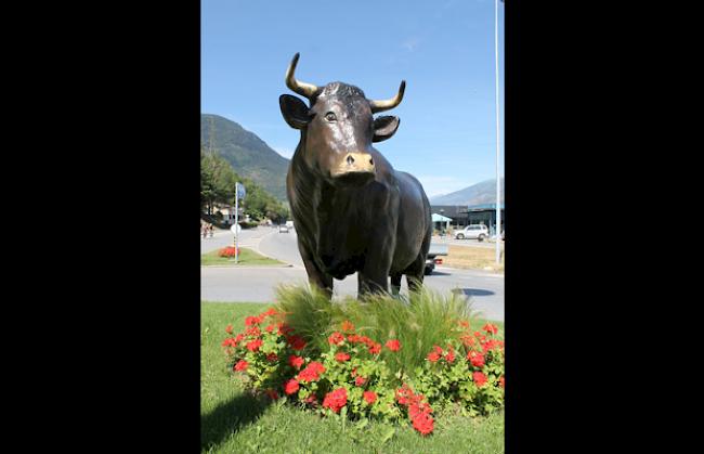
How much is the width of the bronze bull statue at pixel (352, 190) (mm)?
Looks like 760 mm.
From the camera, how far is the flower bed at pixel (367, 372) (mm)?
2958 mm from the camera.
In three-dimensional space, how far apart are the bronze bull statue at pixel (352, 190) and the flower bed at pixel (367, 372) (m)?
Somewhere around 1.096 m.
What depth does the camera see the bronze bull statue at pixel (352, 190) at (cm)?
Somewhere near 286.4 cm.
